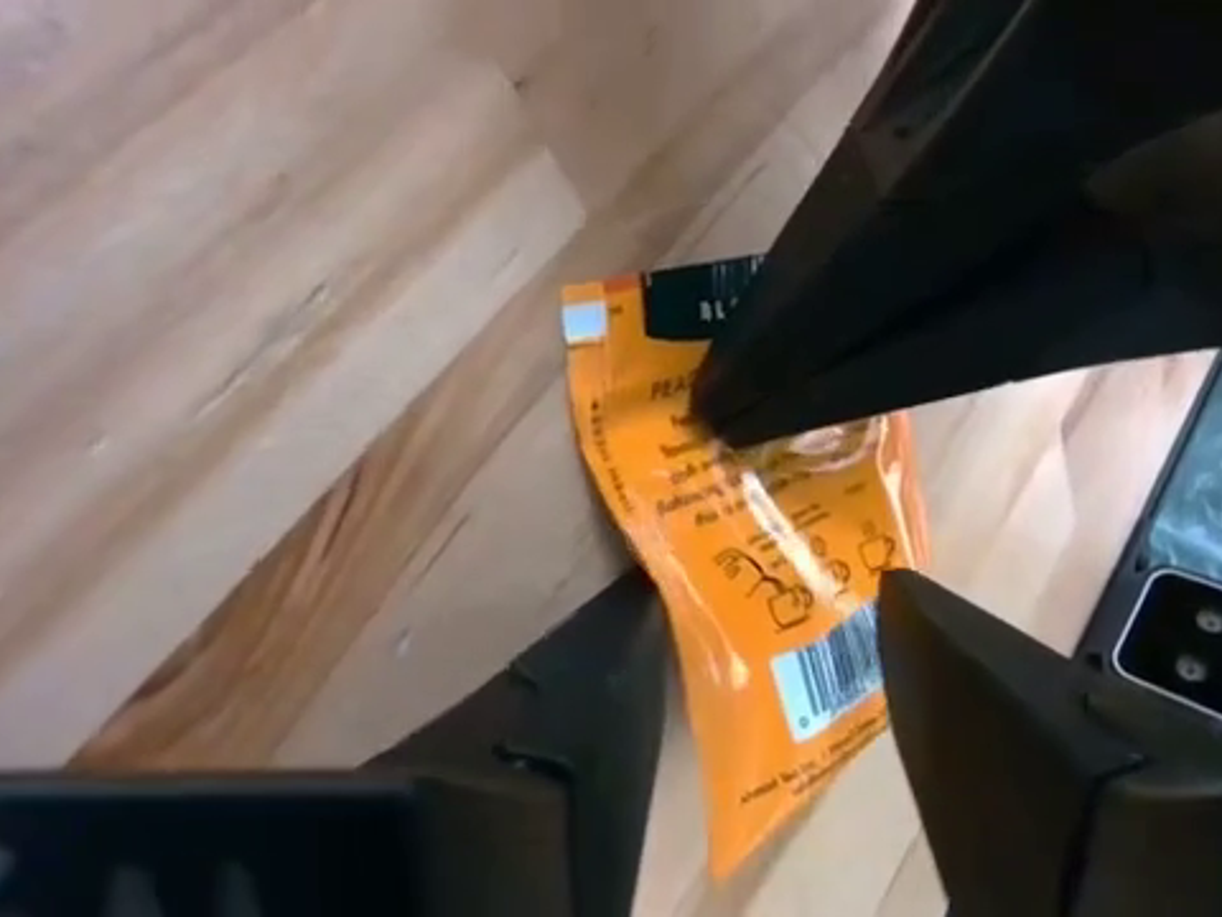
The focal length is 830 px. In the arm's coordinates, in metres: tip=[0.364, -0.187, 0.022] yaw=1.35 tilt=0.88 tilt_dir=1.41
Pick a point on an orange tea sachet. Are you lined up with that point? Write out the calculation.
Orange tea sachet: at (754, 551)
Where the gripper would land if lowered straight down: (776, 605)
Error right in the image ≈ 0.001 m
Error up in the image ≈ 0.006 m
Image right, in the arm's axes = (cos(yaw), sin(yaw)) = (cos(1.35), sin(1.35)) = (0.219, 0.976)
Image up, in the arm's axes = (-sin(yaw), cos(yaw)) = (-0.976, 0.219)
Move = error right · image right + error up · image up = 0.001 · (0.219, 0.976) + 0.006 · (-0.976, 0.219) = (-0.006, 0.002) m
New position = tip + move = (0.364, -0.187) + (-0.006, 0.002) = (0.358, -0.185) m
Distance to move = √((-0.006)² + 0.002²) = 0.006 m
Lined up (within 0.02 m)? 0.006 < 0.02, so yes
